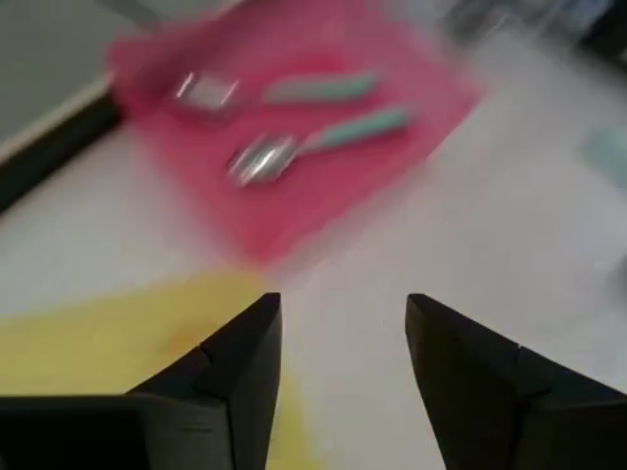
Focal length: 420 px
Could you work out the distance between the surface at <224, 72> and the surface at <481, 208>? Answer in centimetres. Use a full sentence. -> Measured point to point, the surface at <224, 72> and the surface at <481, 208> are 26.0 cm apart.
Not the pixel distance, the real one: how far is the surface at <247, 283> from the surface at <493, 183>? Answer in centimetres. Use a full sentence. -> Measured in 3D, the distance from the surface at <247, 283> to the surface at <493, 183> is 25.6 cm.
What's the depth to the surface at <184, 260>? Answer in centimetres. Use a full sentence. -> The z-distance from the camera to the surface at <184, 260> is 28.5 cm.
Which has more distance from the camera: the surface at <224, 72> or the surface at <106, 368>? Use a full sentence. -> From the camera's viewpoint, the farther of the surface at <106, 368> and the surface at <224, 72> is the surface at <224, 72>.
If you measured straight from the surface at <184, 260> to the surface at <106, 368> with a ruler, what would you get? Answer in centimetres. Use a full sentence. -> distance from the surface at <184, 260> to the surface at <106, 368> is roughly 8.2 cm
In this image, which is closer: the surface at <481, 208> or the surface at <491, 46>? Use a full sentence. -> Out of the surface at <481, 208> and the surface at <491, 46>, closest to the camera is the surface at <481, 208>.
